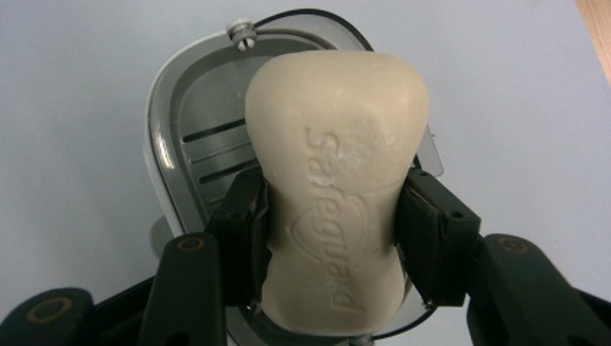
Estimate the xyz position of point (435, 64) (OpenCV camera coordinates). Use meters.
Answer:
(0.076, -0.063, 0.180)

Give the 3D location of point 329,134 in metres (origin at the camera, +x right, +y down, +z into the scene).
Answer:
(0.006, -0.009, 0.074)

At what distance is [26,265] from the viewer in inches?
5.44

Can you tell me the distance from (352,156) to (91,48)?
0.143m

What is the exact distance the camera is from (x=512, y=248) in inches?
2.60

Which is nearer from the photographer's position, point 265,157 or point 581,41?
point 265,157

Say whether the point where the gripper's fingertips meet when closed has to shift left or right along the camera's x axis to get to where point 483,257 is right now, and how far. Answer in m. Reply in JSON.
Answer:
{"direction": "right", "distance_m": 0.029}

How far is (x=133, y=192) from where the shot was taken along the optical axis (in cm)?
14.7

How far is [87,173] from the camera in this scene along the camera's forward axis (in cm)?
14.4

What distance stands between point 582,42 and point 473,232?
21.5 centimetres

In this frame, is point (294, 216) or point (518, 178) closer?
point (294, 216)

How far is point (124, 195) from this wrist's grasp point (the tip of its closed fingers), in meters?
0.100

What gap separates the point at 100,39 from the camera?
147mm

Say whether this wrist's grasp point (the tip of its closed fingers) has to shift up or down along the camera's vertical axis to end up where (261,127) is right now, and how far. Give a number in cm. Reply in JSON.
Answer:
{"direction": "up", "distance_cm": 1.8}

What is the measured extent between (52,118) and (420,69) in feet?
0.616

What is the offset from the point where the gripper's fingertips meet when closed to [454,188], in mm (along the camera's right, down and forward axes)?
(77, 2, 67)

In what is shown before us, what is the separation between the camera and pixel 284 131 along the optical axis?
0.076 meters

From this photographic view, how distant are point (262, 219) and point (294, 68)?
3.9 cm

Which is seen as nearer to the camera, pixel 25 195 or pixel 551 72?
pixel 25 195

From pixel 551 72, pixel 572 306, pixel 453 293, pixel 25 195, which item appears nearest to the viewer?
pixel 572 306

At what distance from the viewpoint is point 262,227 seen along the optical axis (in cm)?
8.1

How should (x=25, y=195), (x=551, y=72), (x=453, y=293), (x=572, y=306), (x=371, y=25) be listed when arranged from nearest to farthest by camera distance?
1. (x=572, y=306)
2. (x=453, y=293)
3. (x=25, y=195)
4. (x=371, y=25)
5. (x=551, y=72)

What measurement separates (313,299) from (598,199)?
0.705ft

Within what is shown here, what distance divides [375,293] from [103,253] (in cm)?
12.6

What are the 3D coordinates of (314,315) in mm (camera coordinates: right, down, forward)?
(3, 41, 89)

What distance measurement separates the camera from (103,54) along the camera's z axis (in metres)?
0.147

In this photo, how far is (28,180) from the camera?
0.457 feet
